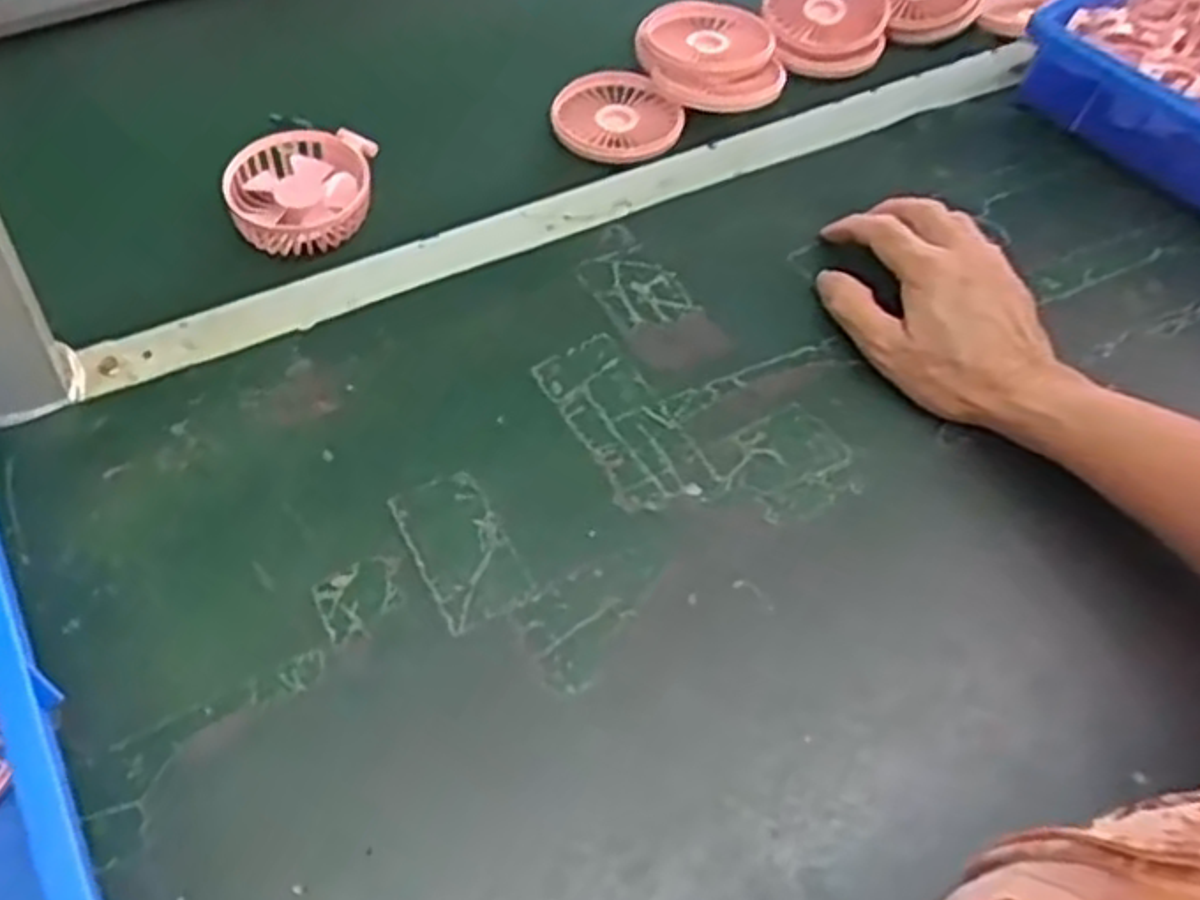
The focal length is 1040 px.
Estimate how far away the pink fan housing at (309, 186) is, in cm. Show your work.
Opposite edges: (221, 190), (372, 190)
True size ≈ 9.6 cm
Size in the image = 372 - 221 = 151 px
Distance = focal length * true size / size in the image = 1040 * 9.6 / 151 = 66.1 cm
